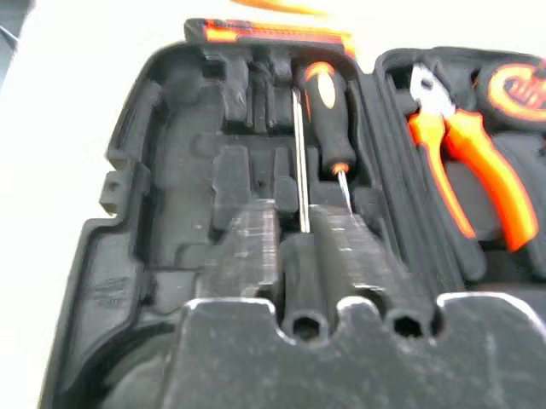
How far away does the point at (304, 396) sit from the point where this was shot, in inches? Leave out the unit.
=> 1.8
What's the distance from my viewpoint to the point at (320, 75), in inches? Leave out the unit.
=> 8.4
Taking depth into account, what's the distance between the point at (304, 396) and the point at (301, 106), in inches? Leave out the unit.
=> 7.3
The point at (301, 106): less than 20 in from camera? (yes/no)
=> yes
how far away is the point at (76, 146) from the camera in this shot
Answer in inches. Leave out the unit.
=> 8.1
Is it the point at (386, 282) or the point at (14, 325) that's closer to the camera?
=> point at (386, 282)
